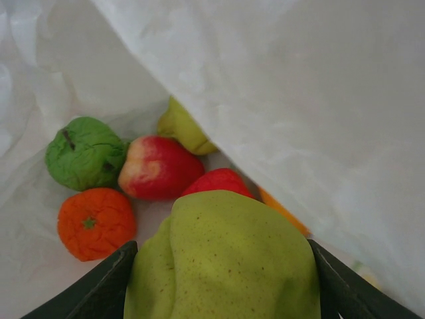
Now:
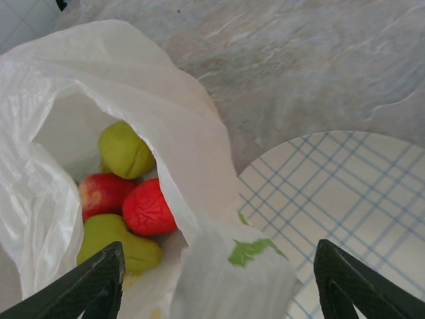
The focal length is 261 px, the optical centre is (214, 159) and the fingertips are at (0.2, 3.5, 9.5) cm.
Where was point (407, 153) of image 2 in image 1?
out of view
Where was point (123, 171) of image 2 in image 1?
[195, 144]
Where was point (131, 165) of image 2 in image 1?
[206, 140]
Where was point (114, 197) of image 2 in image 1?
[175, 176]
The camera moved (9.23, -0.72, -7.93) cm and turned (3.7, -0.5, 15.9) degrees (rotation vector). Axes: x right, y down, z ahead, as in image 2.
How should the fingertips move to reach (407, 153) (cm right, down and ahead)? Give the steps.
Same point in image 1: out of view, so can't triangulate
Depth by eye ≈ 24.8 cm
Right of the camera ≈ 18.6 cm
Down from the camera ≈ -0.6 cm
Offset = (right, down, depth) − fingertips = (18.6, -0.6, 24.8) − (0.2, 3.5, 9.5) = (18.4, -4.1, 15.3) cm
Is that point where the fingertips would close? no
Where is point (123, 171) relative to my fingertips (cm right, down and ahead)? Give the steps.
Same point in image 1: (195, 144)
Lens distortion: small
With the camera's turn undone = (195, 144) rotated by (-3.7, 0.5, -15.9) degrees = (196, 166)
Parallax in x = 196 − 123 = 73 px
Pixels from centre = 196 − 214 = -18 px
Depth = (focal length × move right − pixels from centre × move ahead) / parallax = (261 × 9.23 − (-18) × (-7.93)) / 73 = (2409.03 − 142.74) / 73 = 2266.29 / 73 = 31.0 cm
Right of the camera = (x − centre x) × depth / focal length = (123 − 214) × 31.0 / 261 = -10.8 cm
Down from the camera = (y − centre y) × depth / focal length = (171 − 159) × 31.0 / 261 = 1.4 cm
Offset = (right, down, depth) − fingertips = (-10.8, 1.4, 31.0) − (0.2, 3.5, 9.5) = (-11.0, -2.1, 21.5) cm
Is that point where the fingertips would close? no
